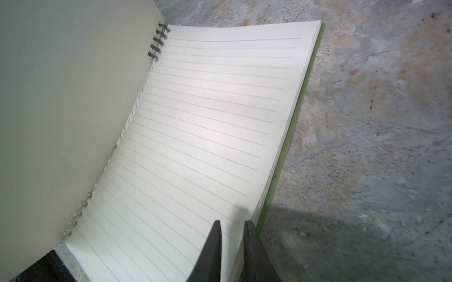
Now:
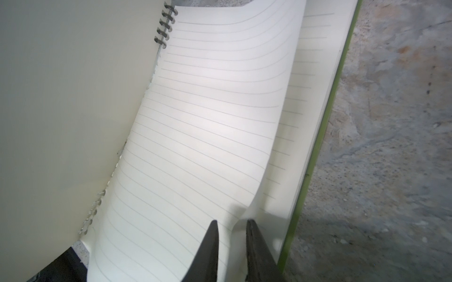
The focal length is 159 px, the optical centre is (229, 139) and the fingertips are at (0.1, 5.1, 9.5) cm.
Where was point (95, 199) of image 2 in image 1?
[82, 201]
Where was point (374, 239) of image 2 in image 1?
[327, 231]
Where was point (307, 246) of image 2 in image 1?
[273, 239]
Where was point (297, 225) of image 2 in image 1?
[266, 221]
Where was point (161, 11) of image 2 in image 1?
[155, 29]
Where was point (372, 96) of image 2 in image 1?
[329, 110]
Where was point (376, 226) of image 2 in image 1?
[328, 219]
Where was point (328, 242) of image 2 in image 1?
[291, 234]
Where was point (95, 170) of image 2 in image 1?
[83, 172]
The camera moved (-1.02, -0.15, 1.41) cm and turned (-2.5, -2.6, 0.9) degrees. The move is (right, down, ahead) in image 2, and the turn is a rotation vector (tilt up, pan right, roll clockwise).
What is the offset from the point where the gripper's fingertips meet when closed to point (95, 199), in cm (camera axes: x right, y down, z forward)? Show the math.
In image 1: (82, 201)
Lens distortion: small
With the camera's turn undone = (82, 201) rotated by (2.5, 2.6, -0.9) degrees = (98, 193)
Parallax in y = 193 − 199 = -6 px, too small to triangulate
Estimated depth ≈ 16.6 cm
Right of the camera ≈ -14.0 cm
Down from the camera ≈ 5.9 cm
From the fingertips = (right, down, depth) − fingertips = (-14.0, 5.9, 16.6) − (0.1, 5.1, 9.5) = (-14.1, 0.8, 7.1) cm
Would closing now pinch that exact spot? no
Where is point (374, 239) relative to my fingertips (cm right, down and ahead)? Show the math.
In image 1: (327, 231)
Lens distortion: small
With the camera's turn undone = (327, 231) rotated by (2.5, 2.6, -0.9) degrees = (336, 223)
Parallax in x = 336 − 374 = -38 px
Pixels from centre = 336 − 229 = 107 px
Depth = (focal length × move right − pixels from centre × move ahead) / parallax = (159 × (-1.02) − 107 × 1.41) / (-38) = (-162.18 − 150.87) / (-38) = -313.05 / (-38) = 8.2 cm
Right of the camera ≈ 7.6 cm
Down from the camera ≈ 4.9 cm
From the fingertips = (right, down, depth) − fingertips = (7.6, 4.9, 8.2) − (0.1, 5.1, 9.5) = (7.5, -0.2, -1.3) cm
Would closing now pinch that exact spot? no
